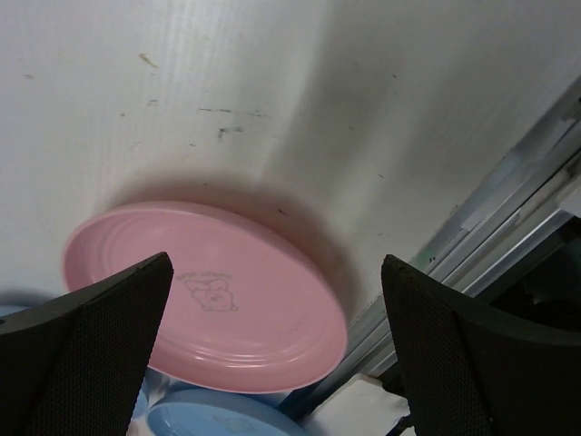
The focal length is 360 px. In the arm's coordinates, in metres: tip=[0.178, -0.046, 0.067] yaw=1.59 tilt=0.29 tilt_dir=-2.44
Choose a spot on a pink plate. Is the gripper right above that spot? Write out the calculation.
Pink plate: pixel (209, 300)
Where the gripper would land: (299, 189)
Offset right in the picture ≈ -0.067 m
Offset up in the picture ≈ -0.106 m
Picture right, in the arm's axes = (cos(yaw), sin(yaw)) = (cos(1.59), sin(1.59)) = (-0.019, 1.000)
Picture up, in the arm's axes = (-sin(yaw), cos(yaw)) = (-1.000, -0.019)
Move = offset right × picture right + offset up × picture up = -0.067 × (-0.019, 1.000) + (-0.106) × (-1.000, -0.019) = (0.107, -0.065) m
Target = tip + move = (0.178, -0.046) + (0.107, -0.065) = (0.285, -0.111) m
Distance to move = √(0.107² + (-0.065)²) = 0.125 m
Lined up (within 0.02 m)? 0.125 ≥ 0.02, so no
